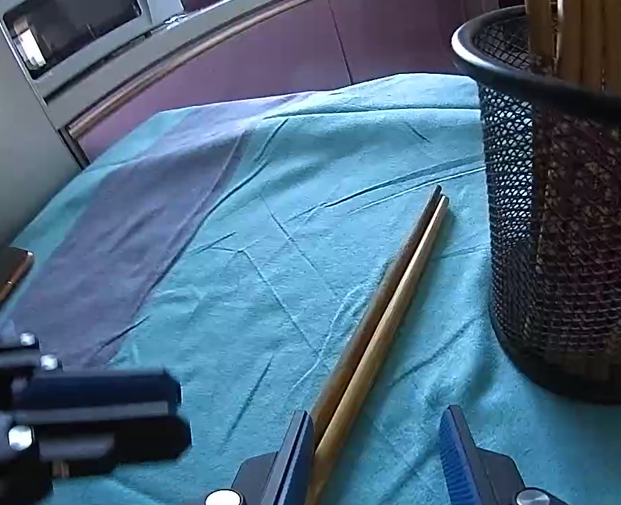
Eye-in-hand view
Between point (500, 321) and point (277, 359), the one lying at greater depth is point (277, 359).
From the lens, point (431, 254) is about 7 in away.
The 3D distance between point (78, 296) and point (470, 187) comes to 10 in.
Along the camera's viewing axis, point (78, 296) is 10 in out.
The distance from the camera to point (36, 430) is 4 in.
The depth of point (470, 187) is 8 in.
